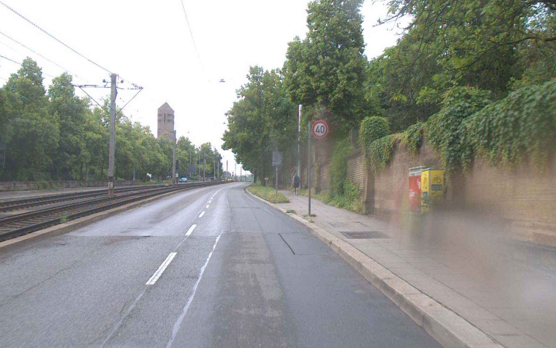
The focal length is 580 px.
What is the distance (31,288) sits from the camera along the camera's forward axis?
24.4 ft

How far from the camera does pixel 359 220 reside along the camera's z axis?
55.8 feet

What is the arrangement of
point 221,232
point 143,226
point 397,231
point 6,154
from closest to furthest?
point 397,231 → point 221,232 → point 143,226 → point 6,154

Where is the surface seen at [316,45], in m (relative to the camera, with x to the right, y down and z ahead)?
(2.85, -9.13, 42.95)

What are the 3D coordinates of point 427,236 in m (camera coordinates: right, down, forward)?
(3.21, 1.27, 12.45)

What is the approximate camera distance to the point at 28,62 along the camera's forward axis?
5840 centimetres

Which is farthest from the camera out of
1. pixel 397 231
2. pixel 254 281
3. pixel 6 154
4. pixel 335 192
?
pixel 6 154

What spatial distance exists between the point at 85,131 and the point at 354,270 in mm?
73262

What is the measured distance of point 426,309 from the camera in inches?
242

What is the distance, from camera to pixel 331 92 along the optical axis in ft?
136

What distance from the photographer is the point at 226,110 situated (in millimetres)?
79729

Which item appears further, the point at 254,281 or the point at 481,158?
the point at 481,158

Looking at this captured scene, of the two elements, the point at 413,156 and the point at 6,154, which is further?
the point at 6,154

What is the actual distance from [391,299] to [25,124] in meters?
55.4

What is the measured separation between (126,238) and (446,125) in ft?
24.0

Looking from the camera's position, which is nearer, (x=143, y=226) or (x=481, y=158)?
(x=481, y=158)

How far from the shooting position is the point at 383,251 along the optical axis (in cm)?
1010

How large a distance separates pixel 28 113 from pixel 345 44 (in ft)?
107

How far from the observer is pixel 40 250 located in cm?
1097

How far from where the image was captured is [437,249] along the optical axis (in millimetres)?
10228

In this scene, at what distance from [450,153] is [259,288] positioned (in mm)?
5595

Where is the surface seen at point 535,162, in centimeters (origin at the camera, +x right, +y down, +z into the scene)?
(384, -16, 870)

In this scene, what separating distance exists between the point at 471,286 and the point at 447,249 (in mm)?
3441
